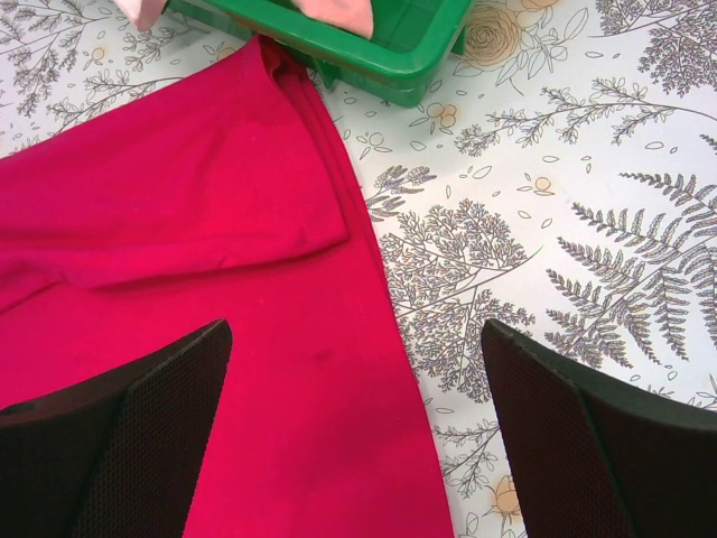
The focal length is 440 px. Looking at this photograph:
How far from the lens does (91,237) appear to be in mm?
263

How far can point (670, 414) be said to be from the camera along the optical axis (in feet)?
0.24

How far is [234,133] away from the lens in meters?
0.26

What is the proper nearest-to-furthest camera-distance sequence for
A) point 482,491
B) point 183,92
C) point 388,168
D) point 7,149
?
1. point 482,491
2. point 388,168
3. point 183,92
4. point 7,149

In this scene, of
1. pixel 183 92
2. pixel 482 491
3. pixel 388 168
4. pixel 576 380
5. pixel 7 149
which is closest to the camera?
pixel 576 380

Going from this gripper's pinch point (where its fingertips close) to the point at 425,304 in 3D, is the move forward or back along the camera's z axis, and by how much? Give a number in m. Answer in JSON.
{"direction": "forward", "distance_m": 0.087}

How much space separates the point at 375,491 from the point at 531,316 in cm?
12.1

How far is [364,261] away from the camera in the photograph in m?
0.24

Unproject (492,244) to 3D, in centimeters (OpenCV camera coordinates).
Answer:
(7.1, -1.5, 23.4)

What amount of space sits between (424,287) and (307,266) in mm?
65

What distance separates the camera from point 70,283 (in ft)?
0.89

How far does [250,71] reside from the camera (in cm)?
24.3

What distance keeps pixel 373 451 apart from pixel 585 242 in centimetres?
15.4

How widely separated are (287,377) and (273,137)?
138mm

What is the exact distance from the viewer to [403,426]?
0.23 meters

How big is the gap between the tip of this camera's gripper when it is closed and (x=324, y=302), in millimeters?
96

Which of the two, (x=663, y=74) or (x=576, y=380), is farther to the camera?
(x=663, y=74)

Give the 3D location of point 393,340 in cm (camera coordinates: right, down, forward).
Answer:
(1.9, 3.5, 23.5)

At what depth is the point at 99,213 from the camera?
267 millimetres

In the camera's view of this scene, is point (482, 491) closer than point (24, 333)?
Yes

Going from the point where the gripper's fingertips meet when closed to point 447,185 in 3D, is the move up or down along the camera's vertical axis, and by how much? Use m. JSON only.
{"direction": "up", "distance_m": 0.068}

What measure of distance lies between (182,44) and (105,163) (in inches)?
3.57

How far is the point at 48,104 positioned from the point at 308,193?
0.20m

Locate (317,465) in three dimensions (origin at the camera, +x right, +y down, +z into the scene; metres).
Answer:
(-0.022, 0.103, 0.235)

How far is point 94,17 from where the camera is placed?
0.30m

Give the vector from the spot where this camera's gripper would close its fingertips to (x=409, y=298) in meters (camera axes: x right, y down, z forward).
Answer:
(0.029, -0.006, 0.089)

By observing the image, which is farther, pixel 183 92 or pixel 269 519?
pixel 183 92
